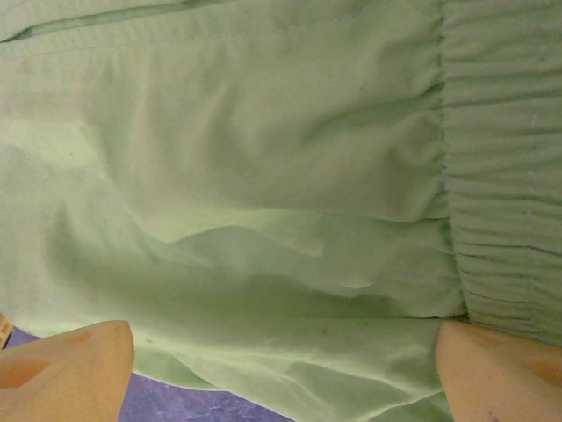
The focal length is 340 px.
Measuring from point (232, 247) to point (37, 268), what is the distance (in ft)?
0.442

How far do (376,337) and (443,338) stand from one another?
0.060ft

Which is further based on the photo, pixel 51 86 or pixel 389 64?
pixel 51 86

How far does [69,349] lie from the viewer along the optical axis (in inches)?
2.89

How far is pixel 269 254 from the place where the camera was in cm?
11.2

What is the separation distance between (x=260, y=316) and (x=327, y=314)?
24 mm

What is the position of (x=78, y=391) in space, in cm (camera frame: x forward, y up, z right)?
(7.0, -3.8, -4.3)

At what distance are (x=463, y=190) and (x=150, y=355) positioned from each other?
6.65 inches

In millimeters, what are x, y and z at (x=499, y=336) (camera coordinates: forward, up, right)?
(79, -30, 50)

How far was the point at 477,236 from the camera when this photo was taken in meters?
0.079

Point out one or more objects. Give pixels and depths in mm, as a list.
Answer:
- gathered waistband (500, 176): 74 mm

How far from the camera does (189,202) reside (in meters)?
0.112

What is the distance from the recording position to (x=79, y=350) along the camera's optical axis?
0.073 meters

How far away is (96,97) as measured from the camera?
0.126m

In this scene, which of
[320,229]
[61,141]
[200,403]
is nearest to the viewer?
[320,229]

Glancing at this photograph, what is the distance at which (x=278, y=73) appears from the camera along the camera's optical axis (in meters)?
0.088

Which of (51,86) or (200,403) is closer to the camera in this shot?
(51,86)

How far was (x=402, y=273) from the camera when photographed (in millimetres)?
92
